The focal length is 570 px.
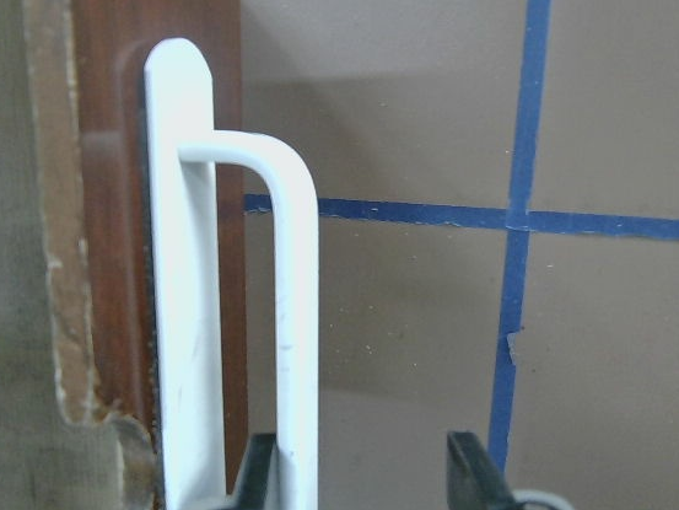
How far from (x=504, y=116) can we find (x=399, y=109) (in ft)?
0.16

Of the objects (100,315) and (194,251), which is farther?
(194,251)

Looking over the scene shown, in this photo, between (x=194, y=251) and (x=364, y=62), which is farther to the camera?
(x=364, y=62)

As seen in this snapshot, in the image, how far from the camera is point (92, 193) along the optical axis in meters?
0.12

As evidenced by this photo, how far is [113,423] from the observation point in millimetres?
128

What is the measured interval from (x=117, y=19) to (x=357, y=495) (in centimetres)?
27.1

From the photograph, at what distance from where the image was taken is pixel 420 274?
11.21 inches

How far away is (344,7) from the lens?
0.28 meters

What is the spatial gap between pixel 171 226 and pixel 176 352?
0.03 meters

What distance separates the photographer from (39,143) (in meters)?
0.11

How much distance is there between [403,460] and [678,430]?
0.425ft

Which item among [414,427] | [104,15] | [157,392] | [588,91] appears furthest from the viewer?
[414,427]

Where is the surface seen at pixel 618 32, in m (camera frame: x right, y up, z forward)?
(0.118, 0.094, 0.246)

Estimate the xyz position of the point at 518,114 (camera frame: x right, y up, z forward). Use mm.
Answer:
(81, 63, 262)

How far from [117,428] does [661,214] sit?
0.23 meters

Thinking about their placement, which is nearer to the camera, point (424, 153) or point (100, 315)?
point (100, 315)

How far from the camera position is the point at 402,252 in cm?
28.6

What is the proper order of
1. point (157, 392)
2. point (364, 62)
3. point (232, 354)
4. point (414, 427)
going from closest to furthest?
point (157, 392)
point (232, 354)
point (364, 62)
point (414, 427)

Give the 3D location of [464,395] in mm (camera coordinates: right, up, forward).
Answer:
(63, -70, 288)

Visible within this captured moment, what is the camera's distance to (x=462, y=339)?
284 mm

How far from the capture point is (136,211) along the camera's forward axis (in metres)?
0.13

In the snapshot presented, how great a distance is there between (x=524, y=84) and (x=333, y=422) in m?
0.20

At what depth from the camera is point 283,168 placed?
0.426 feet
